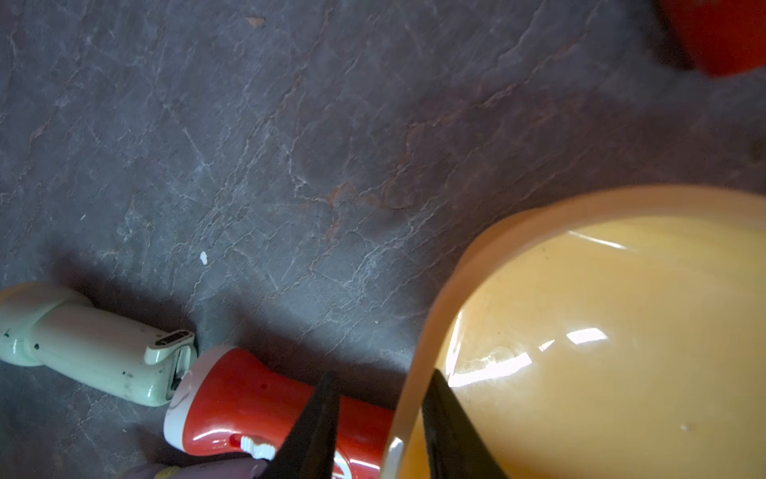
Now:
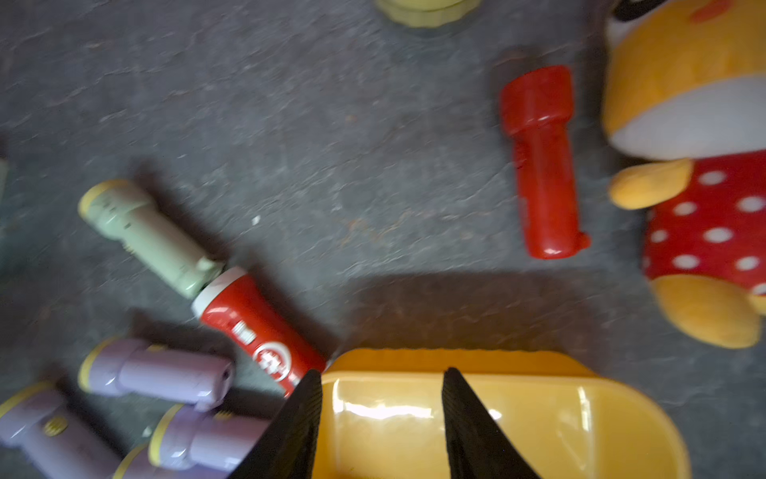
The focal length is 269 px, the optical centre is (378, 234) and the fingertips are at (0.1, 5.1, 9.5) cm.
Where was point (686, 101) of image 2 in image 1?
out of view
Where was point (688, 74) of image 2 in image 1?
out of view
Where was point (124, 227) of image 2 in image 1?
[35, 350]
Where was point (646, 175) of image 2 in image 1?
out of view
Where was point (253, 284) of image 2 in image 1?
[245, 351]
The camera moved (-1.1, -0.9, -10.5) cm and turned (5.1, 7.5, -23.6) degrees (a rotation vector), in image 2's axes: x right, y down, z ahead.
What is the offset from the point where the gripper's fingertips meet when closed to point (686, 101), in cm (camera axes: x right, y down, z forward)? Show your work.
Match in image 1: out of view, so can't triangulate
Depth by eye ≈ 14.5 cm
Right of the camera ≈ 16.7 cm
Down from the camera ≈ -6.7 cm
From the fingertips = (right, down, depth) − fingertips = (16.7, -6.7, 14.5) − (0.1, 5.1, 9.5) = (16.6, -11.8, 5.0) cm
Between the fingers? no
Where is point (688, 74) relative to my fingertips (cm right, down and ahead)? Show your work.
Match in image 1: out of view, so can't triangulate
Depth by eye ≈ 14.2 cm
Right of the camera ≈ 16.5 cm
Down from the camera ≈ -7.9 cm
From the fingertips = (right, down, depth) − fingertips = (16.5, -7.9, 14.2) − (0.1, 5.1, 9.5) = (16.4, -13.0, 4.7) cm
Between the fingers? no
